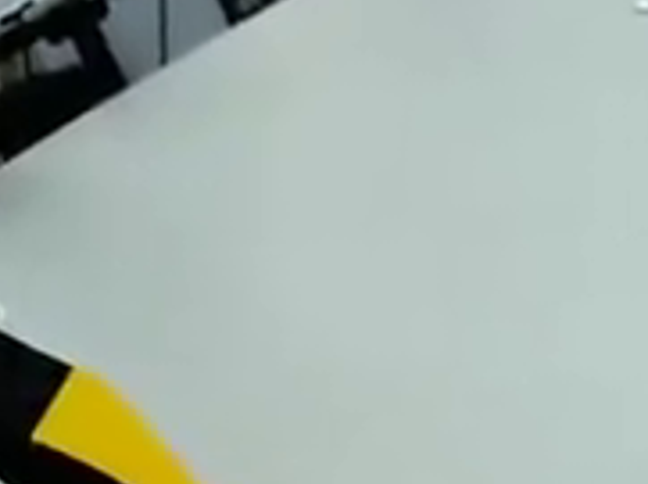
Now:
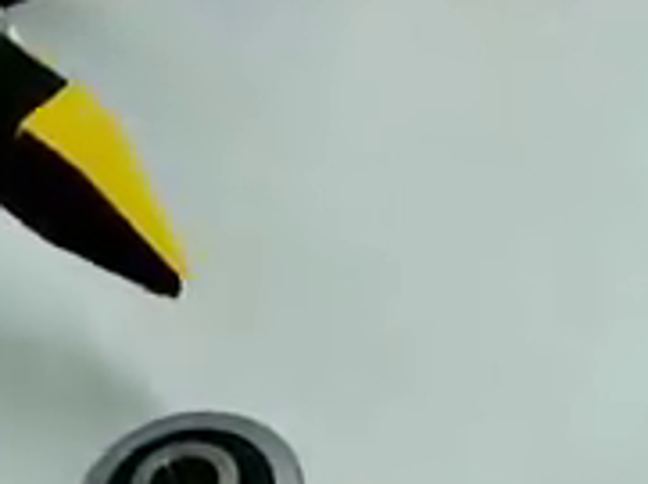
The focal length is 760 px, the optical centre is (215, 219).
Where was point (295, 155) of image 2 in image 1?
[260, 276]
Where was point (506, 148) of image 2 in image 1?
[453, 215]
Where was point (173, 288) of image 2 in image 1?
moved
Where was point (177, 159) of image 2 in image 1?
[153, 306]
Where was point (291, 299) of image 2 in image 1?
[283, 413]
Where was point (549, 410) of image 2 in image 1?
[539, 452]
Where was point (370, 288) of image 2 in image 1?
[352, 384]
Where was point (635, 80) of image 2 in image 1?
[562, 110]
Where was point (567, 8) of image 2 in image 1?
[486, 57]
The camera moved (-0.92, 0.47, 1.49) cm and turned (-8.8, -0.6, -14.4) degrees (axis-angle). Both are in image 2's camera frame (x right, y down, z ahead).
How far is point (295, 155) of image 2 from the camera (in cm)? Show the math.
Match in image 1: (260, 276)
Lens distortion: small
Corrected for the turn = (260, 276) rotated by (8.8, 0.6, 14.4) degrees = (267, 171)
Shift in x = 267 - 295 = -28 px
Pixels from centre = 267 - 215 = 52 px
Depth = (focal length * move right - pixels from centre * move ahead) / shift = (760 * (-0.92) - 52 * 1.49) / (-28) = (-699.2 - 77.48) / (-28) = -776.68 / (-28) = 27.7 cm
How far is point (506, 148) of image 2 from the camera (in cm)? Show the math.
Match in image 1: (453, 215)
Lens distortion: too large to triangulate
Depth ~ 25.6 cm
